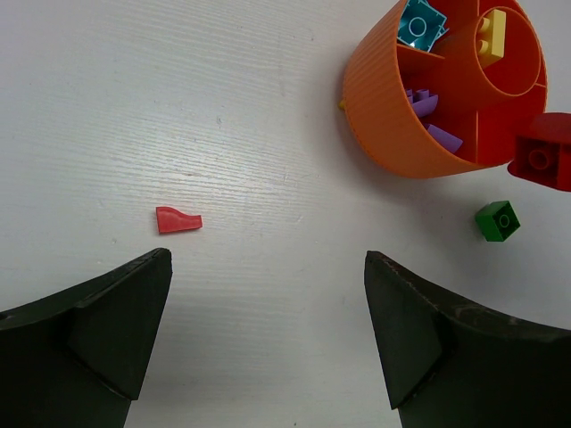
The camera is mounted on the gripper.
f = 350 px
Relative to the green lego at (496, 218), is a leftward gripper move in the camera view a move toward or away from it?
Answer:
away from
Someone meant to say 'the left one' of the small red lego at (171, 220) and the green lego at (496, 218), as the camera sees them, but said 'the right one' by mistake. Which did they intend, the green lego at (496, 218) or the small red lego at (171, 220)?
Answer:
the small red lego
